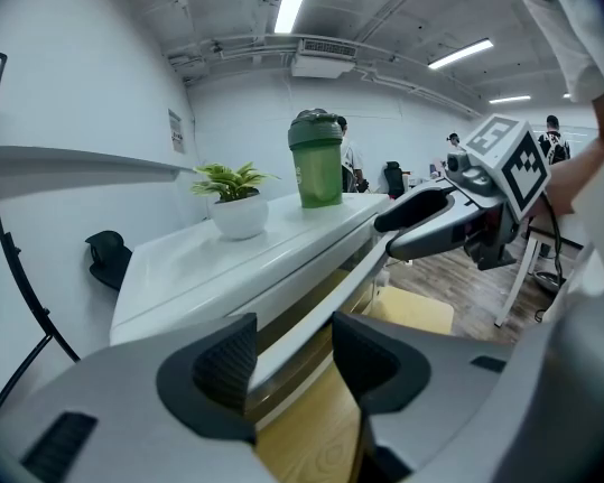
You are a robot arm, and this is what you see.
Need to know if the spot at pixel (375, 131) is further from the camera than the spot at pixel (217, 123). (yes/no) -> Yes
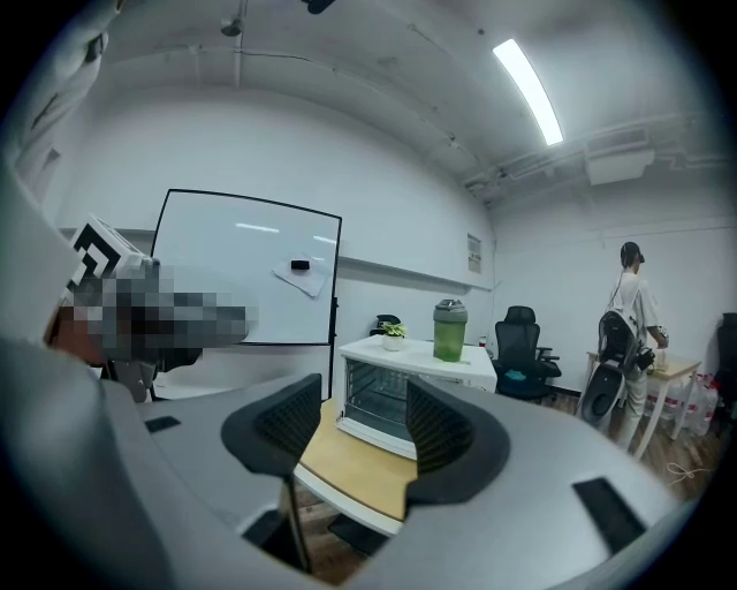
Need to know if the spot at pixel (486, 160) is further from the camera than the spot at pixel (379, 224). (yes/no) -> Yes
